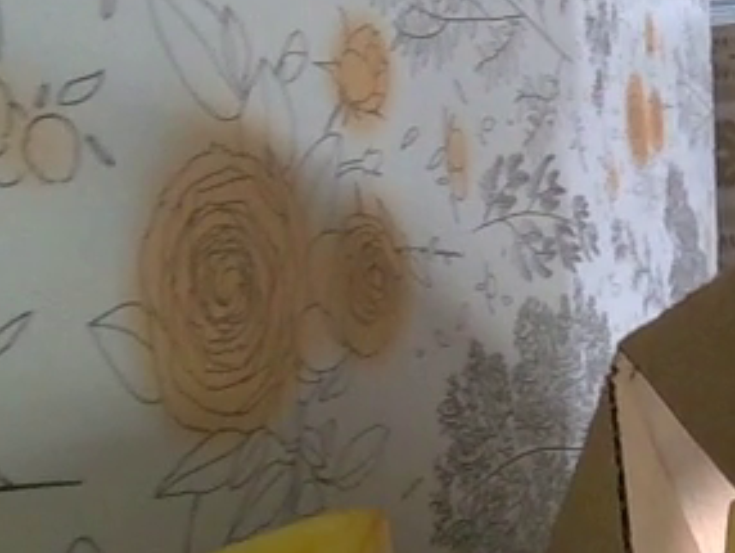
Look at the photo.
Query: camera-to-point (528,263) minus camera-to-point (281,194)? Reply in plain English.
Result: Relative to point (281,194), point (528,263) is further back by 4.1 in.
Query: Quick one: depth of point (32,379)? Reply in plain English.
Result: The distance between the lens and point (32,379) is 4.7 in.
Query: What's the distance from my viewpoint to point (60,243)? Reply in plain English.
Result: From the viewpoint of this photo, point (60,243) is 4.8 in away.
